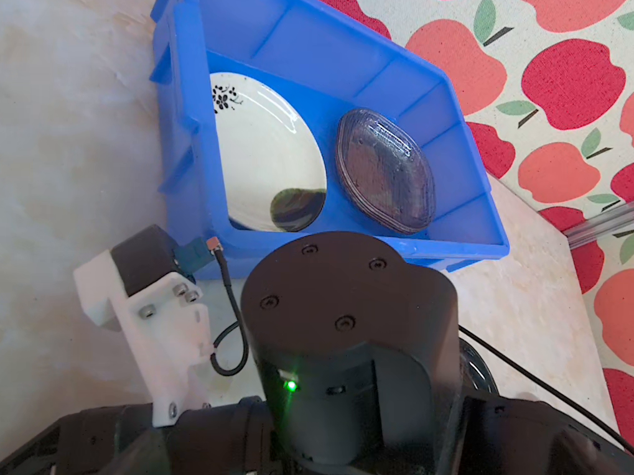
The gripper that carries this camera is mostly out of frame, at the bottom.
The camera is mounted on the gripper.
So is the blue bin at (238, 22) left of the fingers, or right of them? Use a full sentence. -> To bring the tool in line with the blue bin at (238, 22), nudge it left.
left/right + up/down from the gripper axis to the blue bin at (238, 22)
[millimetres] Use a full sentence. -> The in-plane displacement from the gripper axis to the blue bin at (238, 22) amounts to 108 millimetres left and 60 millimetres up.
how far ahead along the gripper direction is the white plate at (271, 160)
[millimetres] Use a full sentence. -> The approach depth from the fingertips to the white plate at (271, 160) is about 319 millimetres.
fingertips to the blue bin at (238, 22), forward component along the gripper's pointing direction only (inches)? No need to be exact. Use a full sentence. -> Moving straight along its axis, the tool tip reaches the level of the blue bin at (238, 22) after 14 inches.
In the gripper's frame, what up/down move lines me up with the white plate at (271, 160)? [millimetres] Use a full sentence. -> In the end effector's frame, the vertical correction needed to align with the white plate at (271, 160) is 51 millimetres down.
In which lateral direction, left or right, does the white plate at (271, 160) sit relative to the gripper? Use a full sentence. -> From the hand's current position, the white plate at (271, 160) is to the left.
